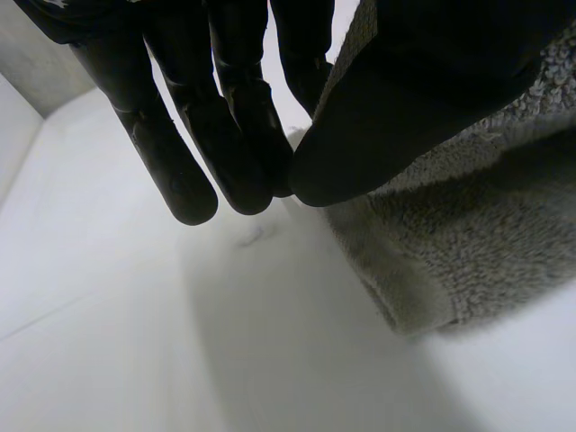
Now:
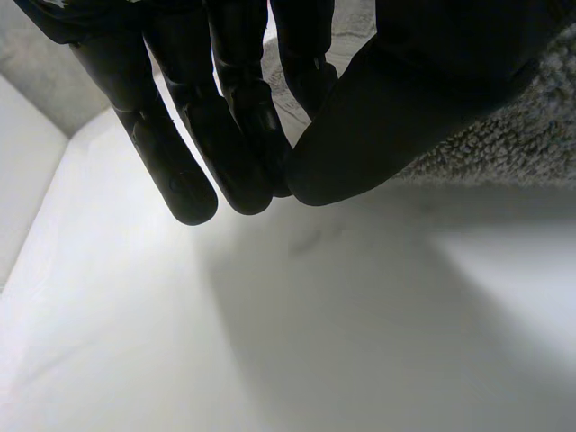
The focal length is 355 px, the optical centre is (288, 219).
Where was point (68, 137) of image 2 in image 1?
[43, 118]
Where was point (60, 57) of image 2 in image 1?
[41, 38]
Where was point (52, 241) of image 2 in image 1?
[30, 220]
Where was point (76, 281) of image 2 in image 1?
[55, 257]
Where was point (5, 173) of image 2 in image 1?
out of view
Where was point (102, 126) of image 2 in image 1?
[81, 109]
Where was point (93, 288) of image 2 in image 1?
[72, 264]
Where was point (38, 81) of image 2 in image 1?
[16, 59]
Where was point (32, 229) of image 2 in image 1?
[8, 206]
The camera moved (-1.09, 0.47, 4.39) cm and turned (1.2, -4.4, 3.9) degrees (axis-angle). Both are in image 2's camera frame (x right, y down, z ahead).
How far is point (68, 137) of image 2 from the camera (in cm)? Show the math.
Match in image 1: (43, 118)
Lens distortion: small
Without the rotation = (43, 118) rotated by (-1.2, 4.4, -3.9) degrees = (77, 146)
Parallax in x = 77 - 68 = 9 px, too small to triangulate
Estimated depth ~ 60.9 cm
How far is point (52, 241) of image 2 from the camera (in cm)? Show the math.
Match in image 1: (30, 220)
Lens distortion: small
Without the rotation = (30, 220) rotated by (-1.2, 4.4, -3.9) degrees = (70, 243)
Parallax in x = 70 - 52 = 18 px
Pixels from centre = 70 - 288 = -218 px
Depth = (focal length * move right - pixels from centre * move ahead) / parallax = (355 * (-1.09) - (-218) * 4.39) / 18 = (-386.95 - (-957.02)) / 18 = 570.07 / 18 = 31.7 cm
